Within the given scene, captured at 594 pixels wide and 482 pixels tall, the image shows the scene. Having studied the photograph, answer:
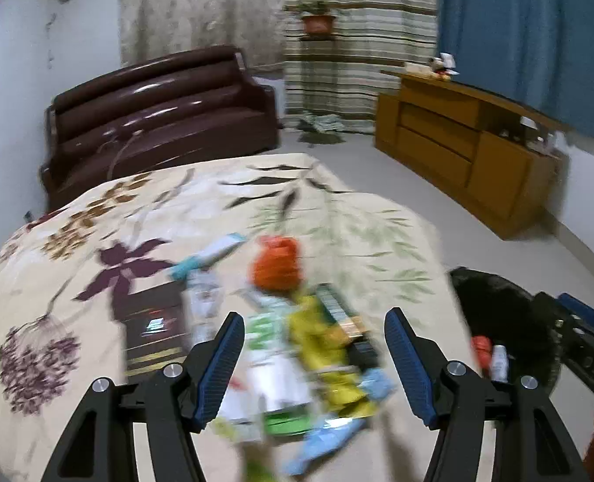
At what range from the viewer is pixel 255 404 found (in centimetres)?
14.1

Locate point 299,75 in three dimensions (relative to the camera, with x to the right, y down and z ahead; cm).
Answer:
(-0.2, -152.6, 215.1)

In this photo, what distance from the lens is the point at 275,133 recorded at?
2055 mm

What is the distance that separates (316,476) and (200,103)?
7.887 ft

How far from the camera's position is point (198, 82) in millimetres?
1950

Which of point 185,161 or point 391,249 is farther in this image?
point 185,161

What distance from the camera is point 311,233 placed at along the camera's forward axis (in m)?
0.28

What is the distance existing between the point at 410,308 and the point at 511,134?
4.966ft

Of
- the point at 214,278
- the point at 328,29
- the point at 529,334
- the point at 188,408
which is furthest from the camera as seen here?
the point at 328,29

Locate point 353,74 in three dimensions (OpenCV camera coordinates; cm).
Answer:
(47.7, -147.7, 201.2)

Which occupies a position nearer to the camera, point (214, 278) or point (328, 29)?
point (214, 278)

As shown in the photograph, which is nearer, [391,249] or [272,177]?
[391,249]

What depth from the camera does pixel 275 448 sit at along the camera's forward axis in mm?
125

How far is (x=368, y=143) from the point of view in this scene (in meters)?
2.20

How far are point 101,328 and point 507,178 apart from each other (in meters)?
1.50

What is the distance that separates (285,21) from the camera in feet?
6.27

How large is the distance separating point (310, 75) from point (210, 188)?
2143 millimetres

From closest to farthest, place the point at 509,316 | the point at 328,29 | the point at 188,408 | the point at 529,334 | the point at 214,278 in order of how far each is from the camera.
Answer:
the point at 188,408, the point at 214,278, the point at 529,334, the point at 509,316, the point at 328,29

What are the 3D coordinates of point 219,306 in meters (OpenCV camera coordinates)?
(-0.065, 0.054, 0.212)

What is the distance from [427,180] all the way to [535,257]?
2.852ft

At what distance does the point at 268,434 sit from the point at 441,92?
65.02 inches

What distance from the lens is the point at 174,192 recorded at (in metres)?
0.40

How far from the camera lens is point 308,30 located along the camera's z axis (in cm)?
160.5
